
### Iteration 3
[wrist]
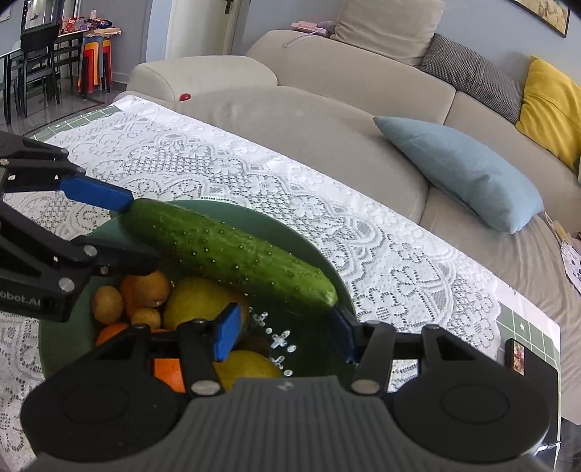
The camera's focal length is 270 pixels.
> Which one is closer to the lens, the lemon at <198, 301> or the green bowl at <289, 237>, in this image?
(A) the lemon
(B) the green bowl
(A) the lemon
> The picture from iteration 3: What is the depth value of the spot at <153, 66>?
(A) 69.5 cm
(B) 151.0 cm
(A) 69.5 cm
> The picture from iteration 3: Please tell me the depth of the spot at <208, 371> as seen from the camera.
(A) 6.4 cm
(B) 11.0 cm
(A) 6.4 cm

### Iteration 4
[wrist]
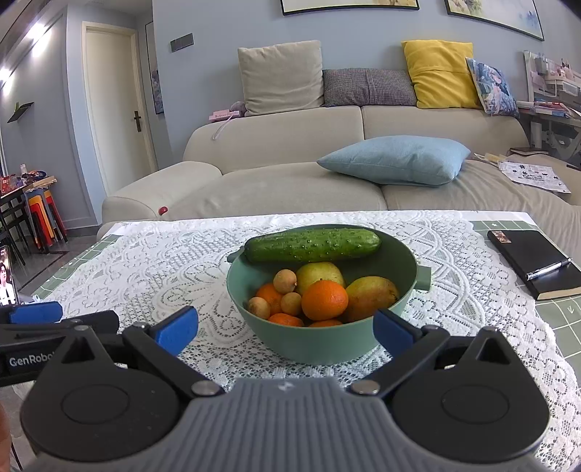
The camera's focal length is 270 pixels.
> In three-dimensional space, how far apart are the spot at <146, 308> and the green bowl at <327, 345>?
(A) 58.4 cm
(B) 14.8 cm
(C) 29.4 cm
(C) 29.4 cm
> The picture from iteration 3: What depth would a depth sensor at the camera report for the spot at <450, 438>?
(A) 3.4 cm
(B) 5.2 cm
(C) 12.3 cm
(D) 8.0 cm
(A) 3.4 cm
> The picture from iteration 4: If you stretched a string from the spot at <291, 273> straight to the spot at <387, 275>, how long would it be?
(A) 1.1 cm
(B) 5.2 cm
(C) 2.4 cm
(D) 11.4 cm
(D) 11.4 cm
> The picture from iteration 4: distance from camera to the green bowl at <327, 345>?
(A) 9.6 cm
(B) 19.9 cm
(B) 19.9 cm
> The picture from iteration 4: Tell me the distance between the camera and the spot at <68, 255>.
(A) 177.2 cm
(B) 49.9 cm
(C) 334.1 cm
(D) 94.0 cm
(A) 177.2 cm
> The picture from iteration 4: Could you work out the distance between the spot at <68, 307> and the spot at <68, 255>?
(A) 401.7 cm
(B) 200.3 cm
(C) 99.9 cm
(B) 200.3 cm
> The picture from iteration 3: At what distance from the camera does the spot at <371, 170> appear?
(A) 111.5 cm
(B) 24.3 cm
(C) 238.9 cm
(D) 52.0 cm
(D) 52.0 cm
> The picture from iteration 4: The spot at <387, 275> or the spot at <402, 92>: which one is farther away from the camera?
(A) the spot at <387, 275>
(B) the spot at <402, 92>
(B) the spot at <402, 92>
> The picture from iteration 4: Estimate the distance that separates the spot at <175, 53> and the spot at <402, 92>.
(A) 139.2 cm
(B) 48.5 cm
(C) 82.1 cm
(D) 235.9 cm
(A) 139.2 cm
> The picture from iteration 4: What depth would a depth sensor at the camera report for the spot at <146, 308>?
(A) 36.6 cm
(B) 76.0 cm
(A) 36.6 cm
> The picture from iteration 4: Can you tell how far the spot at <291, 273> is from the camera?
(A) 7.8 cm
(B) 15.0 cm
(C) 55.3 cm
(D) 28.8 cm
(D) 28.8 cm
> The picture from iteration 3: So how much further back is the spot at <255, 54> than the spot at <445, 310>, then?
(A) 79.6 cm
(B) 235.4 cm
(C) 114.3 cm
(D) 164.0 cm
(A) 79.6 cm
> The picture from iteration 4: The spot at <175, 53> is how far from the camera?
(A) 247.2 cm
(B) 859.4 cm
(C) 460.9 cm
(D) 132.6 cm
(D) 132.6 cm
